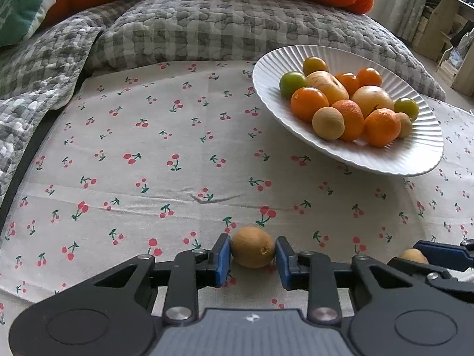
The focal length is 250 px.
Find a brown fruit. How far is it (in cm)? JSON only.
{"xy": [252, 247], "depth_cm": 13.9}
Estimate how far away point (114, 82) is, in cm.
26.7
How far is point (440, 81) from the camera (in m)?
1.369
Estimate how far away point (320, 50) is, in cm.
28.1
